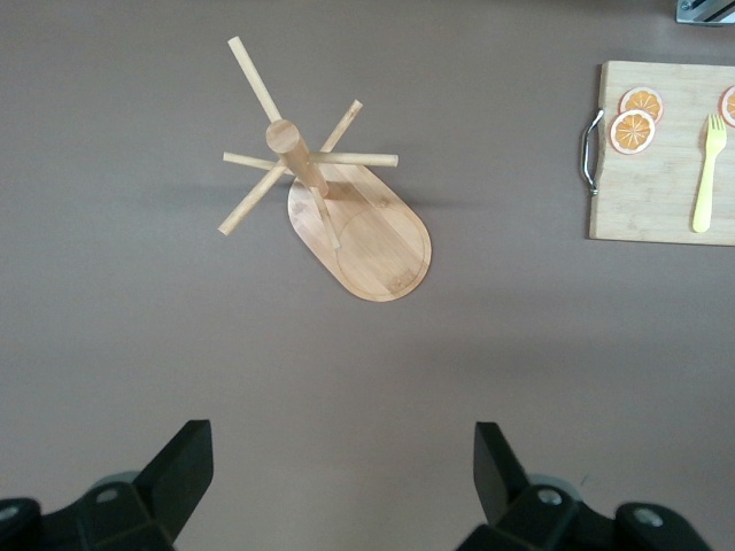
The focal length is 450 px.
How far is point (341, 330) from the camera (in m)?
0.62
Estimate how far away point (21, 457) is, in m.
0.62
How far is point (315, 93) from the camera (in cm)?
60.1
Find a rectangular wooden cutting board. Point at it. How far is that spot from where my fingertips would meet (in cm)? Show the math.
Where the fingertips would meet: at (343, 448), depth ~ 16.4 cm
Rectangular wooden cutting board: at (644, 201), depth ~ 60.3 cm
Ahead = object depth - fingertip depth = 60.3 - 16.4 = 43.9 cm
Right of the fingertips ~ 38.4 cm
Down from the fingertips ~ -17.0 cm
Straight-line distance = sqrt(ahead**2 + right**2 + down**2) = sqrt(43.9**2 + 38.4**2 + (-17.0)**2) = 60.8 cm
